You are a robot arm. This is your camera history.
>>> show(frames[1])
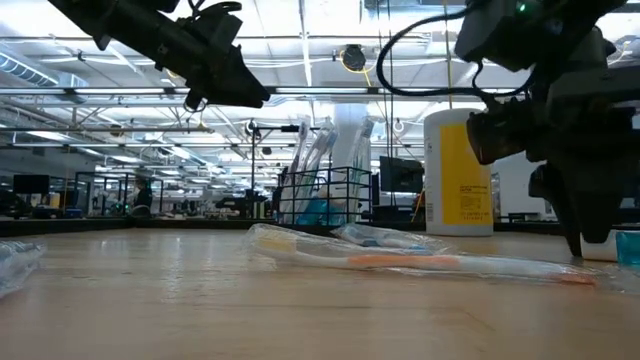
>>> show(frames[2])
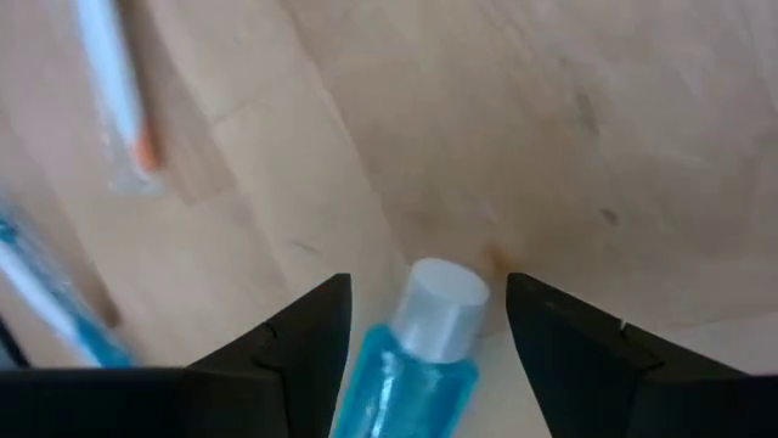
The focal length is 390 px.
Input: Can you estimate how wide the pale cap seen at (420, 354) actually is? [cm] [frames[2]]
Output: Probably around 2.4 centimetres.
